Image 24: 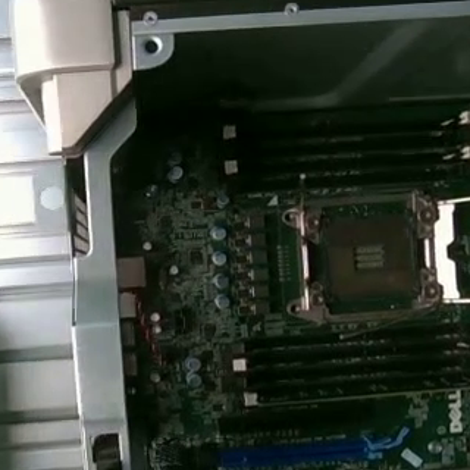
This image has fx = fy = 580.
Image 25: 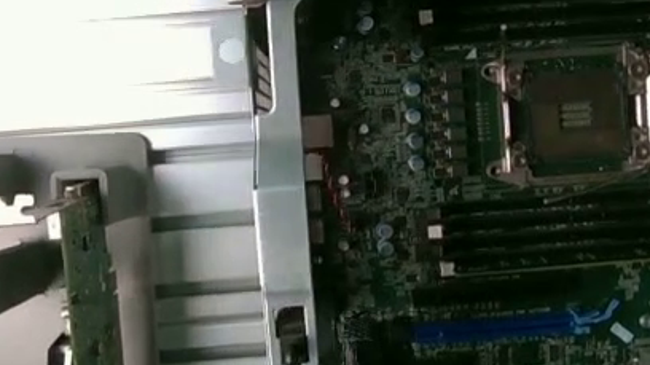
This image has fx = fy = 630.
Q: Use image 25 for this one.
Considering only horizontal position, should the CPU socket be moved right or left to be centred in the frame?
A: left
